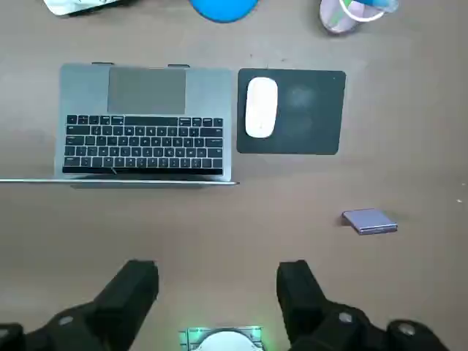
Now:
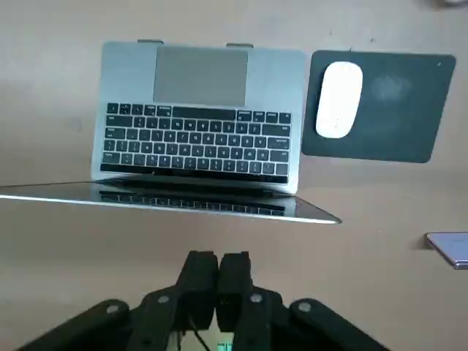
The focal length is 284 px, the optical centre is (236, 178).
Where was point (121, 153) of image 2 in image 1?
[80, 157]
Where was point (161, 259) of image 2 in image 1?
[122, 254]
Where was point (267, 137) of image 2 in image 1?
[204, 138]
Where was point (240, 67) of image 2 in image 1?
[180, 83]
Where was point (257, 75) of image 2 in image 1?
[193, 89]
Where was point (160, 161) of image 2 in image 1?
[115, 162]
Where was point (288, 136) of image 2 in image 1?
[221, 136]
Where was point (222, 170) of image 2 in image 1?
[169, 166]
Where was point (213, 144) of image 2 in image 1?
[160, 146]
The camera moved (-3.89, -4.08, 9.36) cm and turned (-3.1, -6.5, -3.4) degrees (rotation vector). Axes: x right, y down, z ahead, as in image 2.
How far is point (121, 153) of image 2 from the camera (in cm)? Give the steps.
In image 1: (80, 157)
Lens distortion: small
With the camera's turn undone = (80, 157) rotated by (3.1, 6.5, 3.4) degrees = (121, 135)
Parallax in y = 135 - 153 = -18 px
Pixels from centre = 135 - 178 = -43 px
Depth = (focal length × move down - pixels from centre × move ahead) / parallax = (284 × (-4.08) - (-43) × 9.36) / (-18) = (-1158.72 - (-402.48)) / (-18) = -756.24 / (-18) = 42.0 cm
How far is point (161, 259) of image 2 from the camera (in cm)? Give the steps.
In image 1: (122, 254)
Lens distortion: small
With the camera's turn undone = (122, 254) rotated by (3.1, 6.5, 3.4) degrees = (155, 230)
Parallax in y = 230 - 259 = -29 px
Pixels from centre = 230 - 178 = 52 px
Depth = (focal length × move down - pixels from centre × move ahead) / parallax = (284 × (-4.08) - 52 × 9.36) / (-29) = (-1158.72 - 486.72) / (-29) = -1645.44 / (-29) = 56.7 cm
